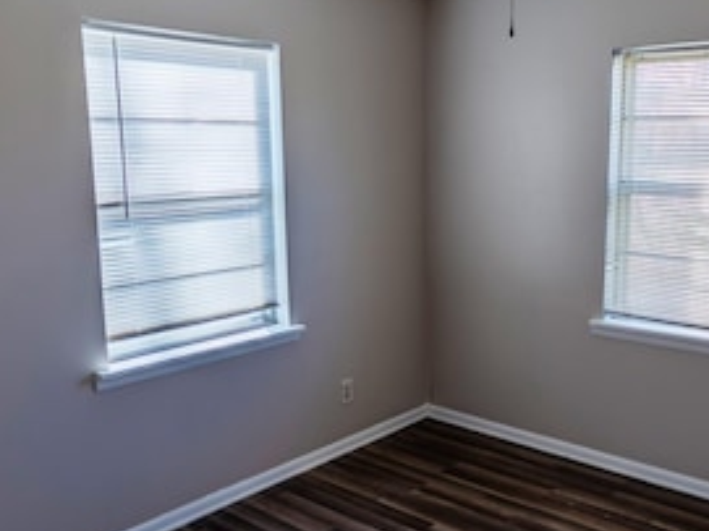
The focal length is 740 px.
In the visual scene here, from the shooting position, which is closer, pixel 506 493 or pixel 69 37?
pixel 69 37

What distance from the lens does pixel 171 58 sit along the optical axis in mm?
3012

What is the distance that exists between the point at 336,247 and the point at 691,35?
188 cm

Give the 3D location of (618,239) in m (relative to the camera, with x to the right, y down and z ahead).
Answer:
(1.25, -0.12, 3.30)

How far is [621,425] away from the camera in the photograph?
3347mm

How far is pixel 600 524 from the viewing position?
2941mm

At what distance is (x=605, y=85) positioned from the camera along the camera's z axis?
3216 millimetres

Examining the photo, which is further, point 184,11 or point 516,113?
point 516,113

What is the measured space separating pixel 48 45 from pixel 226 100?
0.73m

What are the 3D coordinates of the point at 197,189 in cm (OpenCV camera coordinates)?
(-62, -31, 314)

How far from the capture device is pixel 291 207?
3446 mm

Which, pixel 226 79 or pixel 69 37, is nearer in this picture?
pixel 69 37

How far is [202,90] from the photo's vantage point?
312cm

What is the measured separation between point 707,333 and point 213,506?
7.47 feet

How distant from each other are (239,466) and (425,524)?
882 mm

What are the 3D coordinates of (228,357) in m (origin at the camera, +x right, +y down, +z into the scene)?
(-0.51, 0.39, 3.25)

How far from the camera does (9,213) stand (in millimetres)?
2628

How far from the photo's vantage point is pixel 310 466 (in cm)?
364

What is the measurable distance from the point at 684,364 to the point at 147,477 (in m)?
2.31

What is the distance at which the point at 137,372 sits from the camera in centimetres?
293

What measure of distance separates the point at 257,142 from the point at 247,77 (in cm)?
28
